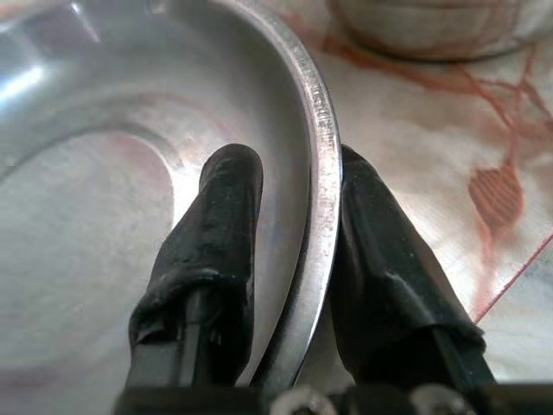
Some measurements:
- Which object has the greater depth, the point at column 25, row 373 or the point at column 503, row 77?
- The point at column 503, row 77.
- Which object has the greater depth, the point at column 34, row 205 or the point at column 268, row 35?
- The point at column 34, row 205.
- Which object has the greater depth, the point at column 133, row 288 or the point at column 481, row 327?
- The point at column 133, row 288.
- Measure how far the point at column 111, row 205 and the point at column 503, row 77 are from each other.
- 14.6cm.
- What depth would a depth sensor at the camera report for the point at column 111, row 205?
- 12.4cm.
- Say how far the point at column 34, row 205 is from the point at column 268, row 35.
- 10.8cm.
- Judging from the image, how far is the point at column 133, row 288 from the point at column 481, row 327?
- 9.7cm.
